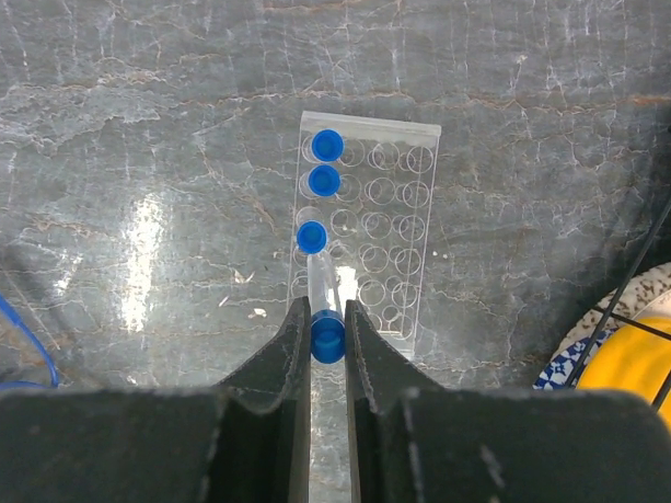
Seen from the camera, the spot at pixel (96,170) lies at a depth of 245 mm.
Seen from the camera, the spot at pixel (370,293) lies at a depth of 274 mm.
Seen from the camera, the spot at pixel (376,164) lies at a depth of 262 mm.
